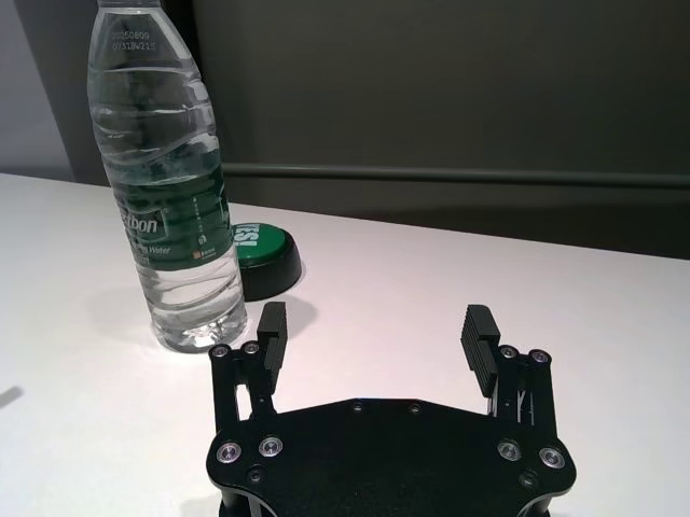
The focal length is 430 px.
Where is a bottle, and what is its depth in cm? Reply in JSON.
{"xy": [152, 112], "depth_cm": 20.9}
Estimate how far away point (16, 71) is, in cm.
53.8
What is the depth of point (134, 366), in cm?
27.9
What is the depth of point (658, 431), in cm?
23.6
